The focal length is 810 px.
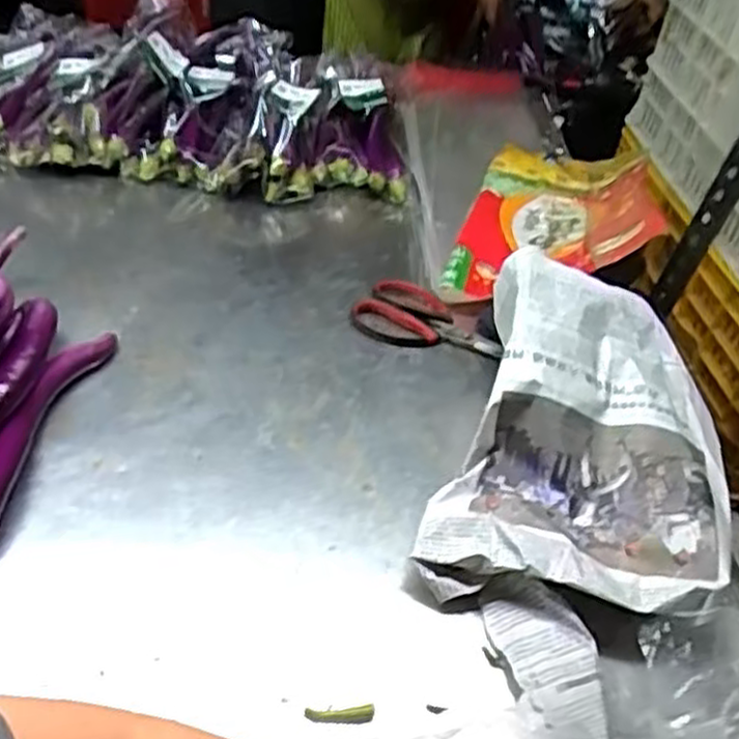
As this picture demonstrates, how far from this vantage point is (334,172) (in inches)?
39.78

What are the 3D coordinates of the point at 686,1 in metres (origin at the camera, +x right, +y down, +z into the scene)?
(0.433, -0.503, 1.144)

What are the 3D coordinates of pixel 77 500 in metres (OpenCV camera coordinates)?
(-0.231, 0.103, 0.622)

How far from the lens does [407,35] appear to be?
1.612 meters

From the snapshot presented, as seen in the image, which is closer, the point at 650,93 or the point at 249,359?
the point at 249,359

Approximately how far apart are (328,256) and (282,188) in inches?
4.50

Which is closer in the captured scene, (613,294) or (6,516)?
(6,516)

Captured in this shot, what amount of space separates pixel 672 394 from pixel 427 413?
0.208 metres

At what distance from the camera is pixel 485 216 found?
0.958 meters

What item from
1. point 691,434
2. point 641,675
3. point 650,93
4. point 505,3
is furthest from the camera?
point 505,3

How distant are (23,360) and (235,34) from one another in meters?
0.741

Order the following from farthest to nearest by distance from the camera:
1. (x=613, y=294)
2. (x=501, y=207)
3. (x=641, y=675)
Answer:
(x=501, y=207) > (x=613, y=294) > (x=641, y=675)

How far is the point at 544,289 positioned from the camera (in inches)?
27.44

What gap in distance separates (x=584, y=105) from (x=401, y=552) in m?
1.183

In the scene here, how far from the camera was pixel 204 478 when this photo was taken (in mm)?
655

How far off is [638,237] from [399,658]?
1.544 ft

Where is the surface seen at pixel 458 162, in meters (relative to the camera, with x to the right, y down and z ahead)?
(0.129, -0.301, 1.192)

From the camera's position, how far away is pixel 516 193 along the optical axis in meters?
1.049

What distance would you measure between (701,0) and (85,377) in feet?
3.041

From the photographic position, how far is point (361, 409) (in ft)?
2.419

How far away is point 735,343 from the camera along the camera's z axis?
1.011 metres

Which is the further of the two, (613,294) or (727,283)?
(727,283)

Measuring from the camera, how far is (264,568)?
1.998 ft
